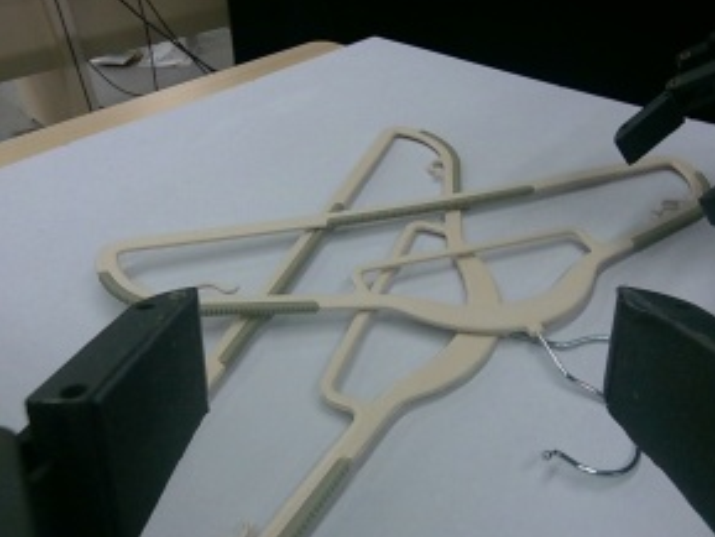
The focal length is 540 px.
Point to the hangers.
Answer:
[397, 268]

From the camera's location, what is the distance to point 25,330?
0.919 feet

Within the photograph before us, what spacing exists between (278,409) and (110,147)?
0.305m

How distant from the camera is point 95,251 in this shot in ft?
1.097

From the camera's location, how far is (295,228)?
1.150 ft

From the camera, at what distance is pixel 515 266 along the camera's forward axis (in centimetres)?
32.8

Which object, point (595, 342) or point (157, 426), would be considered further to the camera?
point (595, 342)

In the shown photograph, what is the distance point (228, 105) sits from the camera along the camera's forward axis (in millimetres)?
513

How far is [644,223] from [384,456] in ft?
0.834

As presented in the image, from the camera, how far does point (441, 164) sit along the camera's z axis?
1.387ft

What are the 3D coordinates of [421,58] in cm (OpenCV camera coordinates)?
(7.4, -24.2, 62.1)

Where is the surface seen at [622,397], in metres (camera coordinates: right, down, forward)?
(0.047, 0.023, 0.093)

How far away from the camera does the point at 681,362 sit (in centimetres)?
7.9

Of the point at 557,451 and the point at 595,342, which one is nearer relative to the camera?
the point at 557,451

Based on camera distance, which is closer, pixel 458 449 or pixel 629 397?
pixel 629 397

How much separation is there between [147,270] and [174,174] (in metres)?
0.117

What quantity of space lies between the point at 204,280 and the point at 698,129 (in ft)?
1.438

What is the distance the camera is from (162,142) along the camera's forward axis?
1.478 ft
